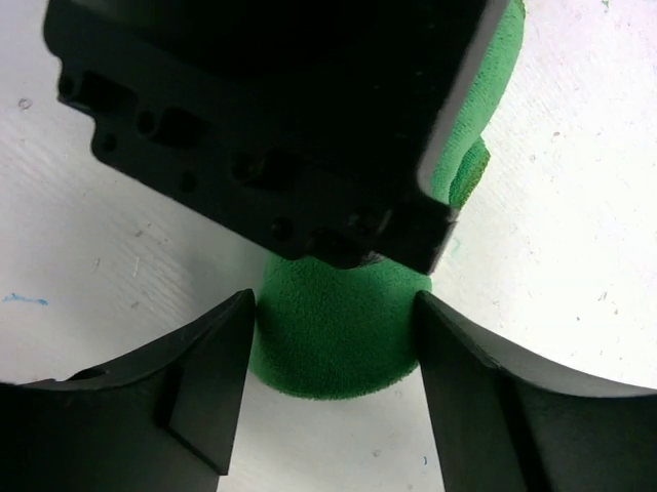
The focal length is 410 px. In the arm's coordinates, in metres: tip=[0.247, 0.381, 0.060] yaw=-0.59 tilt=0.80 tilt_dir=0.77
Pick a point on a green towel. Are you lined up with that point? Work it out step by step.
Green towel: at (334, 340)
Spot straight below the gripper: (332, 300)
Offset right in the picture ≈ -0.003 m
Offset up in the picture ≈ -0.010 m
Picture right, in the arm's axes = (cos(yaw), sin(yaw)) = (cos(-0.59), sin(-0.59)) = (0.831, -0.556)
Picture up, in the arm's axes = (-sin(yaw), cos(yaw)) = (0.556, 0.831)
Move = offset right × picture right + offset up × picture up = -0.003 × (0.831, -0.556) + (-0.010) × (0.556, 0.831) = (-0.008, -0.007) m
Target = tip + move = (0.247, 0.381) + (-0.008, -0.007) = (0.239, 0.374) m
Length of the move = √((-0.008)² + (-0.007)²) = 0.011 m
Lined up (within 0.02 m)? 0.011 < 0.02, so yes
